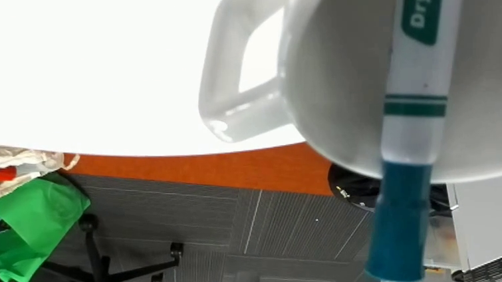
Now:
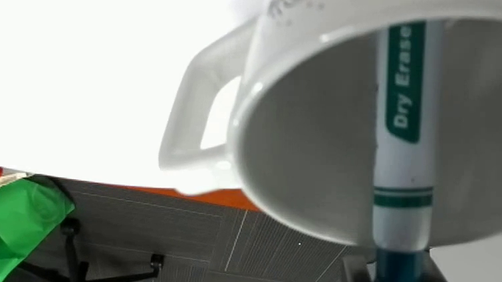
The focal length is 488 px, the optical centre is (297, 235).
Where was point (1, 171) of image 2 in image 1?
[15, 173]
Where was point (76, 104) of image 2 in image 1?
[90, 69]
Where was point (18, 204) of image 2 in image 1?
[36, 204]
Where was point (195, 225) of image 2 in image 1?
[211, 210]
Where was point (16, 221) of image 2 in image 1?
[35, 220]
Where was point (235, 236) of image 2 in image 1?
[252, 217]
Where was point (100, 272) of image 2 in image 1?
[122, 265]
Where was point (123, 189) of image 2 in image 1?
[136, 180]
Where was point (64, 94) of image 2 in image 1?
[76, 58]
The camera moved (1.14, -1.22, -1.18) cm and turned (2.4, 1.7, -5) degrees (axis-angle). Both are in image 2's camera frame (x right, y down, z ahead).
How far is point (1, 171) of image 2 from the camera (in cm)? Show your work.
In image 1: (15, 173)
Lens distortion: small
Without the rotation = (15, 173) rotated by (-2.4, -1.7, 5) degrees = (3, 168)
Shift in y = 168 - 171 = -3 px, too small to triangulate
Depth ≈ 143.9 cm
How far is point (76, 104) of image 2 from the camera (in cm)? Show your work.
In image 1: (90, 69)
Lens distortion: small
Without the rotation = (90, 69) rotated by (-2.4, -1.7, 5) degrees = (90, 72)
Shift in y = 72 - 104 = -32 px
Pixels from centre = 72 - 235 = -163 px
Depth = (focal length * move down - pixels from centre * move ahead) / shift = (488 * (-1.22) - (-163) * (-1.18)) / (-32) = (-595.36 - 192.34) / (-32) = -787.7 / (-32) = 24.6 cm
